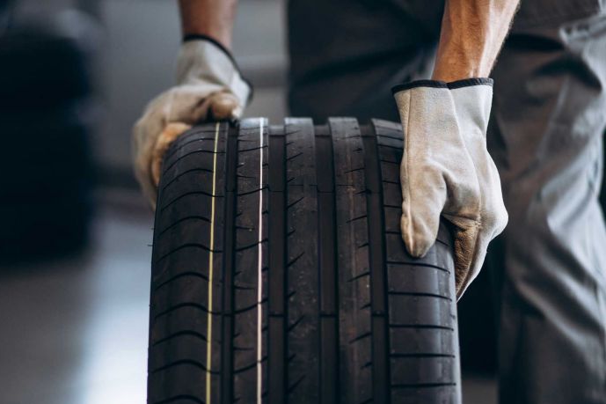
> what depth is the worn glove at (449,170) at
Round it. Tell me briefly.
Close to 1.2 m.
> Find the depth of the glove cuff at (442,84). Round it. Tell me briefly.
Depth: 1.2 m.
